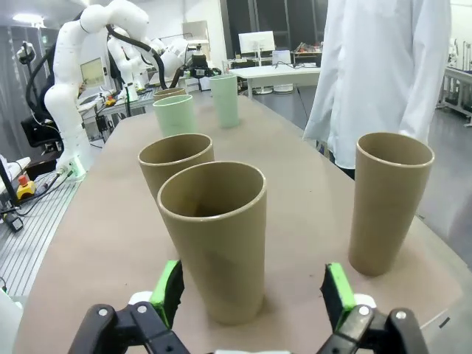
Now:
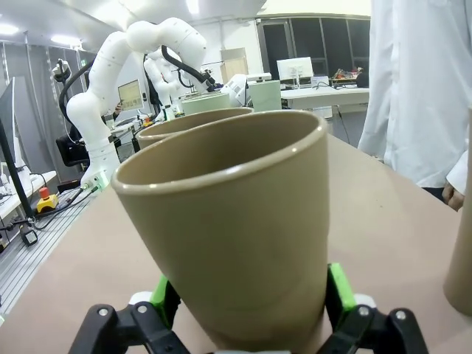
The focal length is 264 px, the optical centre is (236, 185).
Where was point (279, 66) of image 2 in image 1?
[241, 39]
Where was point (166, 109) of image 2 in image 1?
[128, 87]
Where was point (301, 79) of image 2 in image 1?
[262, 52]
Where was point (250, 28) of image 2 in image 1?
[213, 1]
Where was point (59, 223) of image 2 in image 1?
[40, 207]
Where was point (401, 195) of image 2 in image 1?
[329, 182]
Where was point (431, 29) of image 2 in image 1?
[375, 36]
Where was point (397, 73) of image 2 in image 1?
[343, 71]
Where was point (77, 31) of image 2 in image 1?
[38, 9]
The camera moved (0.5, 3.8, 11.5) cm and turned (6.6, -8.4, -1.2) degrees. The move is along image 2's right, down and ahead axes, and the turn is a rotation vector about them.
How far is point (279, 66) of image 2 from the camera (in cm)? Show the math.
Same point in image 1: (241, 39)
Lens distortion: too large to triangulate
Depth ≈ 504.3 cm
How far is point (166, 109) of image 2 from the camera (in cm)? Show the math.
Same point in image 1: (128, 87)
Lens distortion: too large to triangulate
Depth ≈ 245.2 cm
